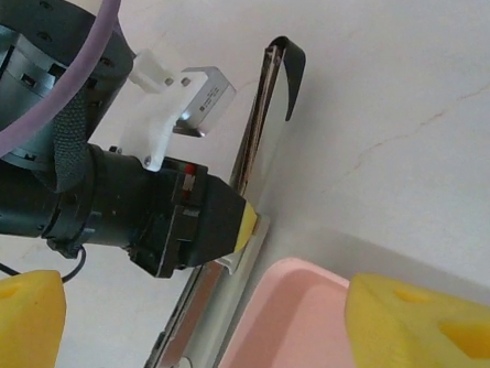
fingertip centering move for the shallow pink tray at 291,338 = Right: 59 millimeters / down: 179 millimeters
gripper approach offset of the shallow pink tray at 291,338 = 130 millimeters
